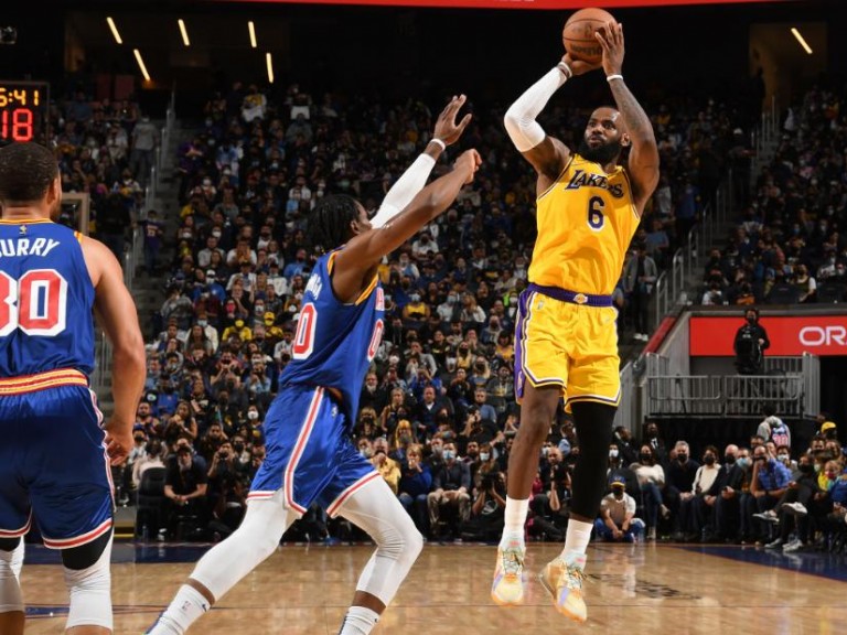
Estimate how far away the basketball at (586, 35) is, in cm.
701.2
